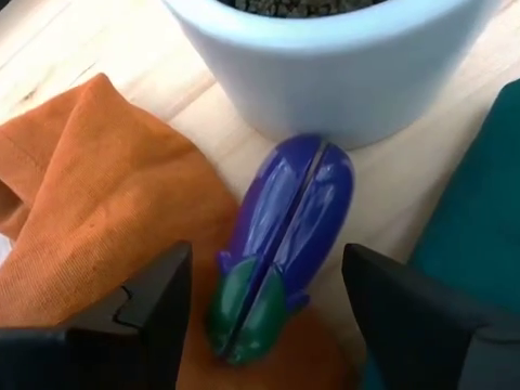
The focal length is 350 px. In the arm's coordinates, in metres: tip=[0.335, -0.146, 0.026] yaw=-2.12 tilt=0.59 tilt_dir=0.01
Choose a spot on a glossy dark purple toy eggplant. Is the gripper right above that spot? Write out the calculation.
Glossy dark purple toy eggplant: pixel (297, 198)
Spot straight below the gripper: (265, 258)
Offset right in the image ≈ 0.010 m
Offset up in the image ≈ 0.018 m
Image right, in the arm's axes = (cos(yaw), sin(yaw)) = (cos(-2.12), sin(-2.12)) = (-0.522, -0.853)
Image up, in the arm's axes = (-sin(yaw), cos(yaw)) = (0.853, -0.522)
Move = offset right · image right + offset up · image up = 0.010 · (-0.522, -0.853) + 0.018 · (0.853, -0.522) = (0.010, -0.018) m
Target = tip + move = (0.335, -0.146) + (0.010, -0.018) = (0.345, -0.164) m
Distance to move = √(0.010² + (-0.018)²) = 0.021 m
Lined up (within 0.02 m)? 0.021 ≥ 0.02, so no
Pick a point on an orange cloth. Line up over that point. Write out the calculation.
Orange cloth: pixel (95, 185)
Spot straight below the gripper: (265, 258)
Offset right in the image ≈ -0.054 m
Offset up in the image ≈ 0.023 m
Image right, in the arm's axes = (cos(yaw), sin(yaw)) = (cos(-2.12), sin(-2.12)) = (-0.522, -0.853)
Image up, in the arm's axes = (-sin(yaw), cos(yaw)) = (0.853, -0.522)
Move = offset right · image right + offset up · image up = -0.054 · (-0.522, -0.853) + 0.023 · (0.853, -0.522) = (0.048, 0.034) m
Target = tip + move = (0.335, -0.146) + (0.048, 0.034) = (0.383, -0.112) m
Distance to move = √(0.048² + 0.034²) = 0.059 m
Already lined up (within 0.02 m)? 0.059 ≥ 0.02, so no
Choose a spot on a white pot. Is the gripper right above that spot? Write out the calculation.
White pot: pixel (338, 76)
Spot straight below the gripper: (265, 258)
Offset right in the image ≈ 0.024 m
Offset up in the image ≈ 0.044 m
Image right, in the arm's axes = (cos(yaw), sin(yaw)) = (cos(-2.12), sin(-2.12)) = (-0.522, -0.853)
Image up, in the arm's axes = (-sin(yaw), cos(yaw)) = (0.853, -0.522)
Move = offset right · image right + offset up · image up = 0.024 · (-0.522, -0.853) + 0.044 · (0.853, -0.522) = (0.025, -0.043) m
Target = tip + move = (0.335, -0.146) + (0.025, -0.043) = (0.360, -0.189) m
Distance to move = √(0.025² + (-0.043)²) = 0.050 m
Lined up (within 0.02 m)? 0.050 ≥ 0.02, so no
